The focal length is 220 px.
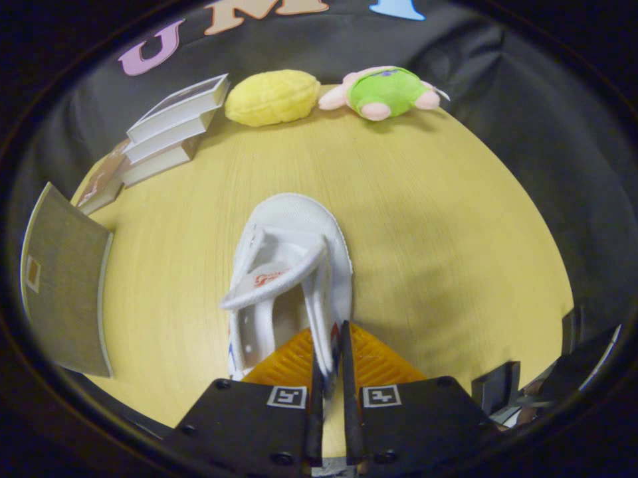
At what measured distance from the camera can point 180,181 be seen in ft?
0.94

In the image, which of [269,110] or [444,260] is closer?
[444,260]

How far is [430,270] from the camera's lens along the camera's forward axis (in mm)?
191

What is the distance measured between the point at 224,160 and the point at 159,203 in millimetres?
129

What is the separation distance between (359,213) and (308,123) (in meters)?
0.24

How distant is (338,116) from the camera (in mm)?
348

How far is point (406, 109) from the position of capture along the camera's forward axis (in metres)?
0.29

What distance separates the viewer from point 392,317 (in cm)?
17.1

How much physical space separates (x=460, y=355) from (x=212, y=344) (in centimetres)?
23.6

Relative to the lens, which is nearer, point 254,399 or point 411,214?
point 254,399

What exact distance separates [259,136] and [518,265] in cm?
44.9

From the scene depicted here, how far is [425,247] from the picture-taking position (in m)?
0.20

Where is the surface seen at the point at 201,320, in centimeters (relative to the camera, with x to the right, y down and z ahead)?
(-11.8, 9.0, 17.9)

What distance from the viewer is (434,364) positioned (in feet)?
0.47

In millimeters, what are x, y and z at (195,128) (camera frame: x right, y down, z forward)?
(-209, -212, 274)

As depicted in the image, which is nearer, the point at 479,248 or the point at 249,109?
the point at 479,248

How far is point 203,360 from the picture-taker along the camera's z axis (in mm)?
156

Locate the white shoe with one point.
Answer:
(291, 272)
